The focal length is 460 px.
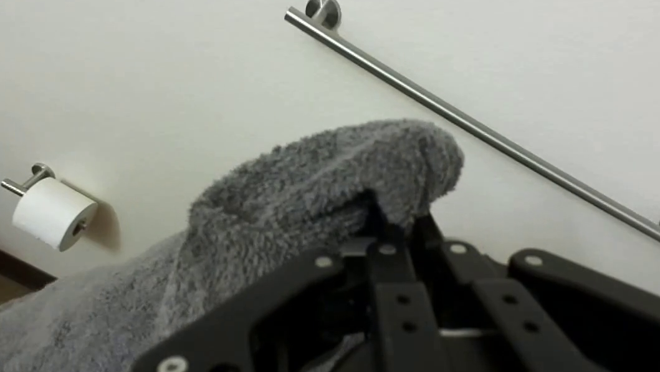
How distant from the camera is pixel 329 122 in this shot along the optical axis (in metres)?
0.727

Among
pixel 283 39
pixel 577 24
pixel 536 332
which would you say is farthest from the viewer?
pixel 283 39

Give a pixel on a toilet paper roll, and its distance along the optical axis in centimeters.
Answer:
(49, 215), 88.4 centimeters

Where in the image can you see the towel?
[264,211]

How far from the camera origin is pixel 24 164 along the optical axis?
0.971 m

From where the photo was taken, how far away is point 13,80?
0.836 metres

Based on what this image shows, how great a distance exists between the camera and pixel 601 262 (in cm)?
75.9

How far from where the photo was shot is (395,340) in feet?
0.281

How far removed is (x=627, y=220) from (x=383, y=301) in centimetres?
63.6

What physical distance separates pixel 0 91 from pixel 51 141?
0.124 meters

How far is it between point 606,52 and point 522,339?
602 mm

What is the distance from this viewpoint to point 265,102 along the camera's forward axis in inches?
28.80

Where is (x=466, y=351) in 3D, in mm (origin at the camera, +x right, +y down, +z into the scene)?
(27, 33, 93)

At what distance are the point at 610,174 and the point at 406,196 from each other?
0.642 meters

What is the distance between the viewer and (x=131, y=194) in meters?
0.945

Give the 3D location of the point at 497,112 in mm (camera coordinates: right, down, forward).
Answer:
(234, -103, 650)

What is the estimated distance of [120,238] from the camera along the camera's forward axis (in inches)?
41.31

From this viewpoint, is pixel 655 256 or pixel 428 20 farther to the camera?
pixel 655 256

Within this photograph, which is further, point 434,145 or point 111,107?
point 111,107
